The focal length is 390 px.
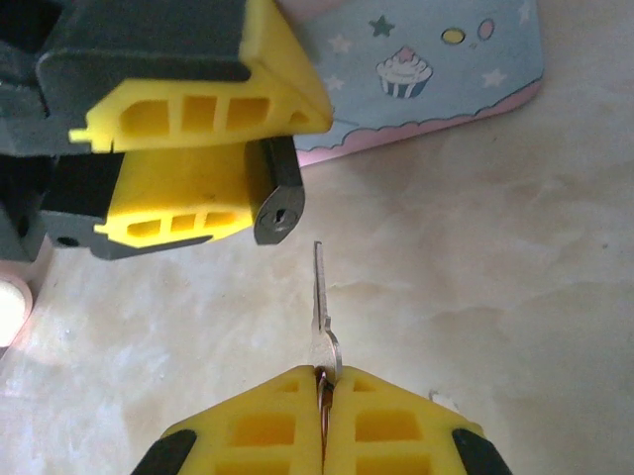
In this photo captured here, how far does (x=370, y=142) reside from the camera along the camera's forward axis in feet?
0.512

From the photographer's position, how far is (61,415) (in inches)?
7.94

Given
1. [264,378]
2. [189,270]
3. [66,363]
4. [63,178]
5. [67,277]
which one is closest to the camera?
[63,178]

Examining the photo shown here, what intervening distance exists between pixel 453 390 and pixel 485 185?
64 millimetres

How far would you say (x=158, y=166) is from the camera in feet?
0.367

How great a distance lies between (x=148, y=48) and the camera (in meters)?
0.073

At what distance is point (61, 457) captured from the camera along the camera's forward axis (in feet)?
0.611

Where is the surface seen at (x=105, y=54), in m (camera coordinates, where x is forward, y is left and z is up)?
(0.069, 0.038, 0.034)

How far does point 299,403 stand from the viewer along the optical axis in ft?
0.240

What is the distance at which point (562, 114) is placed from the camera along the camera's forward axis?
121mm

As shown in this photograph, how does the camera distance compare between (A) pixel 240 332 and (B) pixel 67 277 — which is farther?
(B) pixel 67 277

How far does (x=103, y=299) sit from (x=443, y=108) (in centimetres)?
21.1

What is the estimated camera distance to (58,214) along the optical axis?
104mm

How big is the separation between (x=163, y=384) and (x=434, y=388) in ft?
0.389

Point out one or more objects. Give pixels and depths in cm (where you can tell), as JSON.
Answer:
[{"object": "padlock", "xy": [280, 210], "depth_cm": 10.8}, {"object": "thin silvery key", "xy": [321, 297]}, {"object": "pale-blue cartoon-printed tin", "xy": [426, 68]}]

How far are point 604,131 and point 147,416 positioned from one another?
0.197 metres

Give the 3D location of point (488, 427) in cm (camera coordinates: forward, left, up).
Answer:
(9.6, -4.3, -4.6)

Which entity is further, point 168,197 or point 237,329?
point 237,329
